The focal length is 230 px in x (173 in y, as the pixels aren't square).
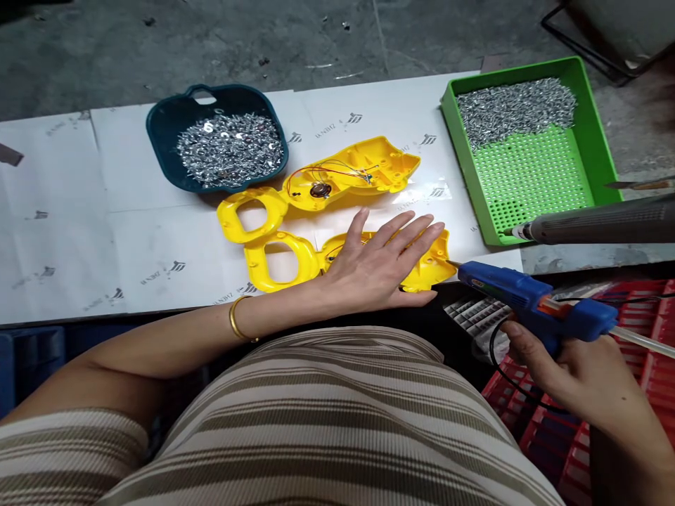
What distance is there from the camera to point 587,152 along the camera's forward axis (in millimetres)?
221

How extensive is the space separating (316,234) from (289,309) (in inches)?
5.05

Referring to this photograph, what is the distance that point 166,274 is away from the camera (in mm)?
328

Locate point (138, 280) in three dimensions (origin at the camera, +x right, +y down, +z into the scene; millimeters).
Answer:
(-252, 47, 336)

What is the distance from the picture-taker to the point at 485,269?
185 mm

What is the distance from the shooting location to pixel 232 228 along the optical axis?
0.269 meters

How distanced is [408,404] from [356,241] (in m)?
0.177

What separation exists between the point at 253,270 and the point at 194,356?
0.111 metres

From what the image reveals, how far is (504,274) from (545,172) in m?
0.197

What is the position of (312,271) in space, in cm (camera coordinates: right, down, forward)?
(-2.7, 2.7, 26.5)

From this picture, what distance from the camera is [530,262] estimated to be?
253 mm

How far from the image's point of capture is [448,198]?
264 millimetres

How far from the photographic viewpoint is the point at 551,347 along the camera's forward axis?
0.156 m

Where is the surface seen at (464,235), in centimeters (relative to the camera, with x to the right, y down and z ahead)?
(15.9, -3.0, 26.4)

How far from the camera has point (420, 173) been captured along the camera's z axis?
0.883 ft

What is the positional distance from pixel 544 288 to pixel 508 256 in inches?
5.21

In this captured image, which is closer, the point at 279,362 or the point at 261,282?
the point at 279,362

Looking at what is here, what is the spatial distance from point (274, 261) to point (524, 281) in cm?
26.7

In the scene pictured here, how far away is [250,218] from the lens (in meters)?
0.306
